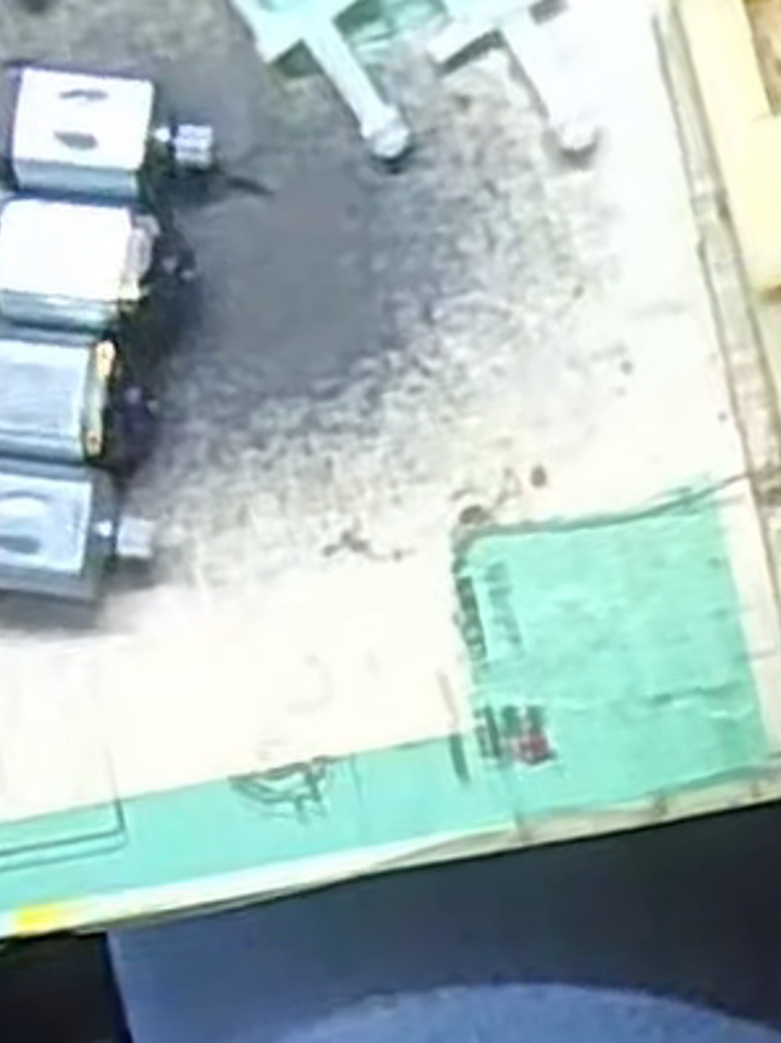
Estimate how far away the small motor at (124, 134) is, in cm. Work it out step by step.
Edge pixels: (9, 129), (215, 153)
True span ≈ 3.1 cm
Apparent span = √((215 − 9)² + (153 − 129)²) = 207 px
Focal length ≈ 1830 px
Distance = focal length × true span / apparent span = 1830 × 3.1 / 207 = 27.4 cm
